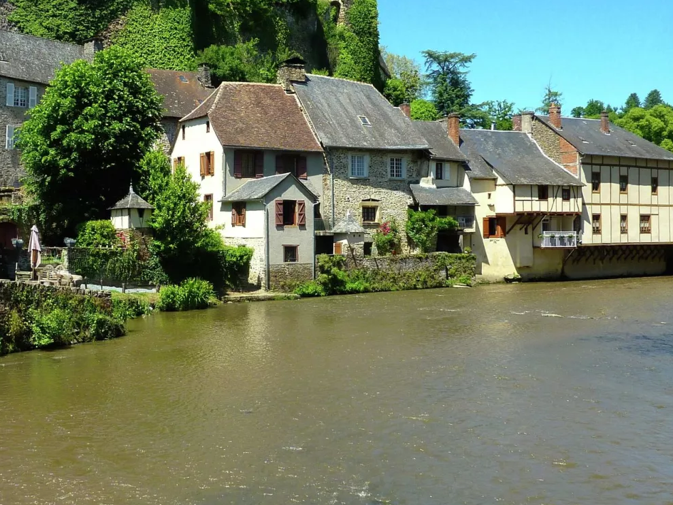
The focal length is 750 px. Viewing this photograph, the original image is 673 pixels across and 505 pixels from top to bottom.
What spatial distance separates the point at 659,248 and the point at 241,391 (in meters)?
40.4

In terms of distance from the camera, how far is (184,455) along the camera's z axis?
1088 centimetres

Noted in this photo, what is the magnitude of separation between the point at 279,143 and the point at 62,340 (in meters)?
18.1

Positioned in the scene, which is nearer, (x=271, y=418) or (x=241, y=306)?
(x=271, y=418)

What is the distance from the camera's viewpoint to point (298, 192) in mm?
33315

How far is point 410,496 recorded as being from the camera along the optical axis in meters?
9.52

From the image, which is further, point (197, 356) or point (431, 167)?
point (431, 167)

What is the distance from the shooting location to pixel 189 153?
36.9 m

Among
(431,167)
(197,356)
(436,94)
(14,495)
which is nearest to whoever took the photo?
(14,495)

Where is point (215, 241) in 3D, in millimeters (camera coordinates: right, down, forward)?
(-5153, -480, 31617)

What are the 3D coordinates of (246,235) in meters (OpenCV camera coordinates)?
(-3.98, -0.77, 32.95)

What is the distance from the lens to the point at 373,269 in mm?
35911

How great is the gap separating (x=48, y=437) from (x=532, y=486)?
23.3 feet

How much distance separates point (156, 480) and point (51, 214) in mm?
25986

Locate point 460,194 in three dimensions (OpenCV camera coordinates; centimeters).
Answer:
(665, -317, 4112)

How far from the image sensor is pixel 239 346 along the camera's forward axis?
2041 cm

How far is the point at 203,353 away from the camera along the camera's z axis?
19.2 meters

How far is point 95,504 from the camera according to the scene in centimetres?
894

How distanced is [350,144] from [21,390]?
25.4 meters

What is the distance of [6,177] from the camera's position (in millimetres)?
38800

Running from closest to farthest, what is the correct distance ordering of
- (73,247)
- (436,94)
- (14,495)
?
(14,495) → (73,247) → (436,94)

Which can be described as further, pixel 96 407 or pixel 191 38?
pixel 191 38

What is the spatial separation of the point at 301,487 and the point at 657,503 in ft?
14.1
